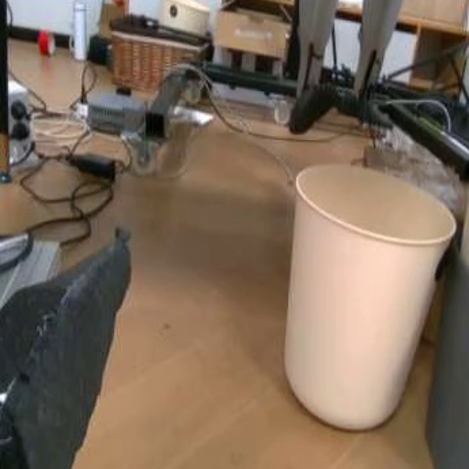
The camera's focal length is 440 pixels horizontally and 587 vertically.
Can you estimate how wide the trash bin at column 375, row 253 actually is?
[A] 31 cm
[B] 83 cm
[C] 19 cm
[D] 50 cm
C

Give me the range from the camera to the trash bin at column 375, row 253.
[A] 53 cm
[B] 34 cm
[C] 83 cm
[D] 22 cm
A

